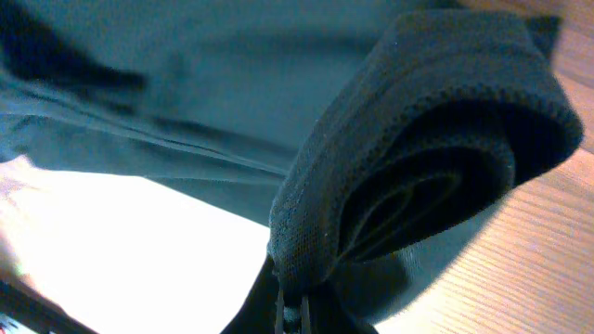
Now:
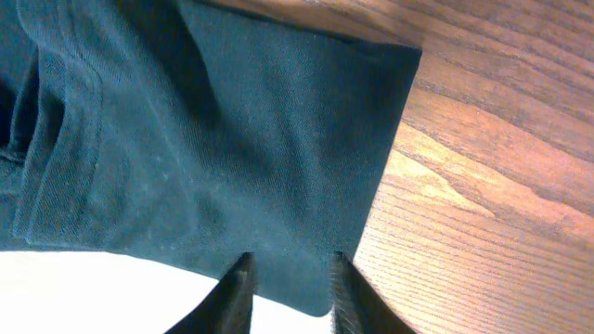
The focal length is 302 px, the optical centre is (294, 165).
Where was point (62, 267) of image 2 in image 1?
[100, 189]
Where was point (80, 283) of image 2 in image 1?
[113, 203]
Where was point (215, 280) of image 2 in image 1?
[217, 209]
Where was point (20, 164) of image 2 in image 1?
[49, 89]
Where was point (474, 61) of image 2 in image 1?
out of view
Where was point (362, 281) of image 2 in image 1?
on the gripper
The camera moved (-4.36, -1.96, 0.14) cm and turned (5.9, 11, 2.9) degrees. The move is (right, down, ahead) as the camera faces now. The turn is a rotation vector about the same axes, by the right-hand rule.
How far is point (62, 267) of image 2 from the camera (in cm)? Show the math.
In image 1: (100, 189)
Lens distortion: small
Without the rotation = (100, 189) rotated by (-5.9, -11, -2.9) degrees = (3, 241)
Parallax in x = 3 - 62 = -59 px
Pixels from centre = 3 - 294 = -291 px
Depth = (focal length · move right - pixels from centre · move ahead) / parallax = (302 · (-4.36) - (-291) · 0.14) / (-59) = (-1316.72 - (-40.74)) / (-59) = -1275.98 / (-59) = 21.6 cm
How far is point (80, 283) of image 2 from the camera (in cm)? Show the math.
In image 1: (113, 203)
Lens distortion: small
Without the rotation = (113, 203) rotated by (-5.9, -11, -2.9) degrees = (21, 256)
Parallax in x = 21 - 80 = -59 px
Pixels from centre = 21 - 294 = -273 px
Depth = (focal length · move right - pixels from centre · move ahead) / parallax = (302 · (-4.36) - (-273) · 0.14) / (-59) = (-1316.72 - (-38.22)) / (-59) = -1278.5 / (-59) = 21.7 cm
